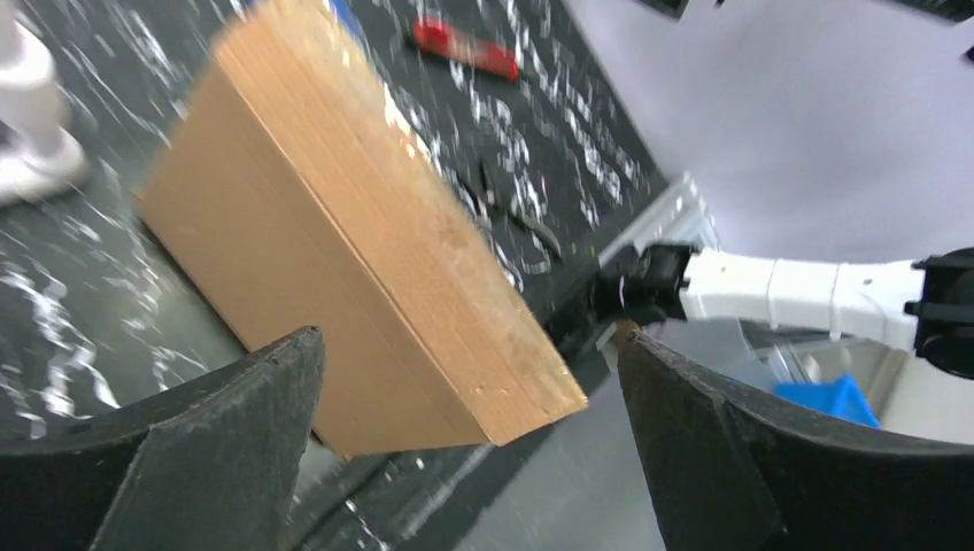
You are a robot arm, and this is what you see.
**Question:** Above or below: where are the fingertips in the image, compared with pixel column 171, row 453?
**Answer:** Above.

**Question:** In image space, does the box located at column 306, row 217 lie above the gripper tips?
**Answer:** Yes.

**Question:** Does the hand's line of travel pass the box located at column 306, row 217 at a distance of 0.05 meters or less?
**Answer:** No.

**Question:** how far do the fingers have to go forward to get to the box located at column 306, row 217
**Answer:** 11.3 centimeters.

